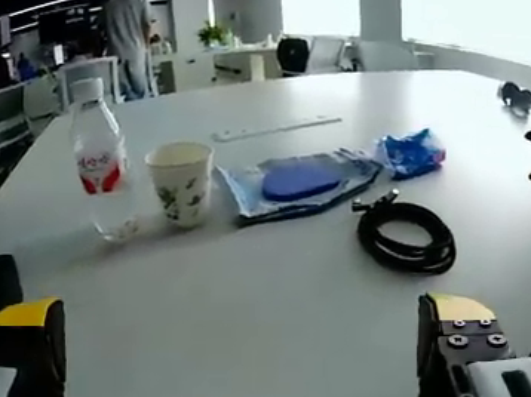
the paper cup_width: 2.4 inches.
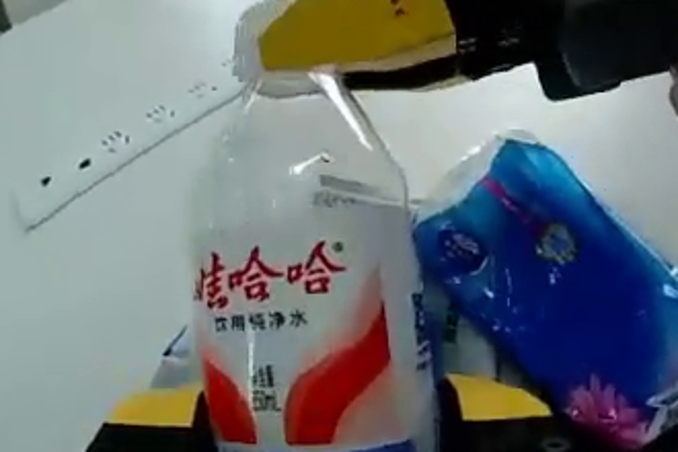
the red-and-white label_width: 1.9 inches.
